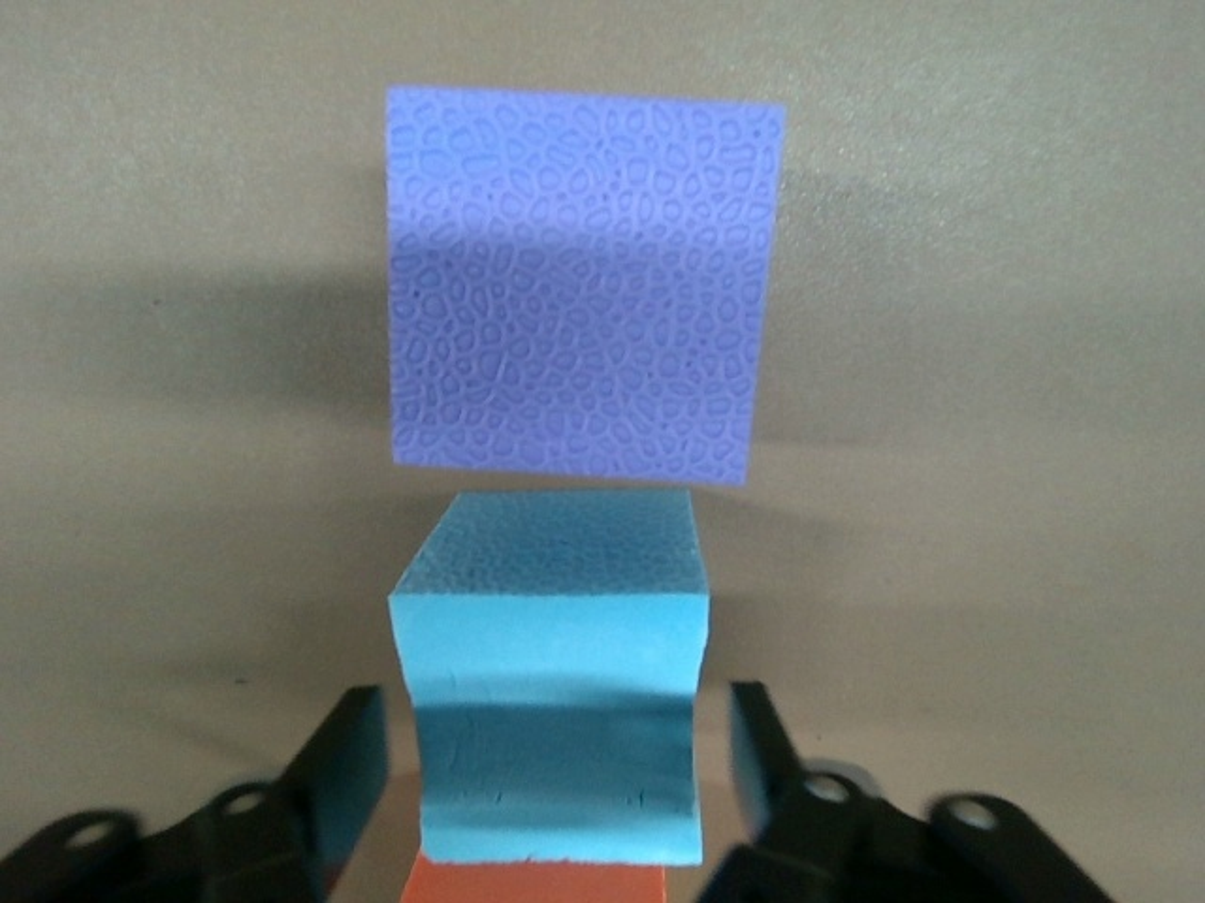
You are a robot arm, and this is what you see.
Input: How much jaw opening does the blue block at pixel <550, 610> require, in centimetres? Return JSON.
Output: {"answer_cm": 5.2}
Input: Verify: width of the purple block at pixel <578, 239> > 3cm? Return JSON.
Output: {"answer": true}
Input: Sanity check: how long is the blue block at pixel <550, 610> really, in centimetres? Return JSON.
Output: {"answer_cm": 7.4}
